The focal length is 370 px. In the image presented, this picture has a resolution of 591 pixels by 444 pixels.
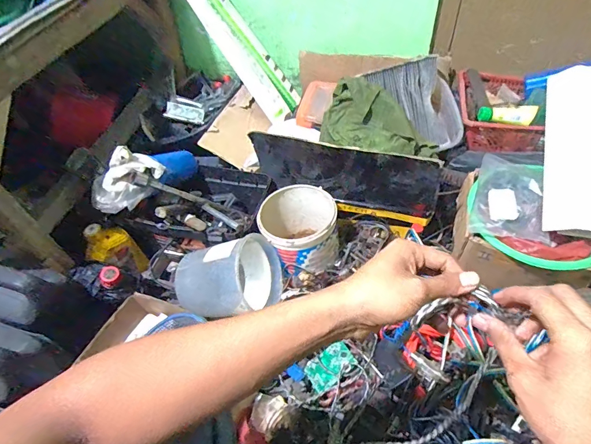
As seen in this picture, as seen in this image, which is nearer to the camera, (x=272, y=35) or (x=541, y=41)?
(x=541, y=41)

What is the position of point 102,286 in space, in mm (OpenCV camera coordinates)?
(-401, 134, 782)

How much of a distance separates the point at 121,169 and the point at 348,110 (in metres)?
0.522

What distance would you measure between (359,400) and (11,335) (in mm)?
629

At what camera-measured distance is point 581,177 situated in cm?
69.9

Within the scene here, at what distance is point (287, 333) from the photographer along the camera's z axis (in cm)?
31.8

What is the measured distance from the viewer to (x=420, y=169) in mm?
796

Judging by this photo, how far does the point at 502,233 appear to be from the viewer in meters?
0.727

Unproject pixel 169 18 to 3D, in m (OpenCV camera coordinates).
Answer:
(-0.342, -0.555, 1.035)

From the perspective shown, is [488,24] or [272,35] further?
[272,35]

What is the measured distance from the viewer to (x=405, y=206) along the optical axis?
87.5cm

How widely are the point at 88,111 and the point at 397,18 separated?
80.2cm

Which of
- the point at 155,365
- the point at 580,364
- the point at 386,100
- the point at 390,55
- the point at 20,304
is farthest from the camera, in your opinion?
the point at 390,55

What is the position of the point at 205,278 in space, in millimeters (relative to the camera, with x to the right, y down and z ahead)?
(-182, 116, 759)

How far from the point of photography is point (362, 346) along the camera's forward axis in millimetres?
788

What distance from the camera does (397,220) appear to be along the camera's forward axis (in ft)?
2.982

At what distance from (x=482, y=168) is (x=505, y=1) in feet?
1.310

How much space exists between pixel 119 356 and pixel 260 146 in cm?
62.8

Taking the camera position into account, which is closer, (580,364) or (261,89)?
(580,364)

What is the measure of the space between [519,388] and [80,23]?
90.9cm

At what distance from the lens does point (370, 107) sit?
0.845m

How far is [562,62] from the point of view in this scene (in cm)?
89.8

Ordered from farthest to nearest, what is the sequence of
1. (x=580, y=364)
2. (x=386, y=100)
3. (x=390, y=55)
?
(x=390, y=55) > (x=386, y=100) > (x=580, y=364)
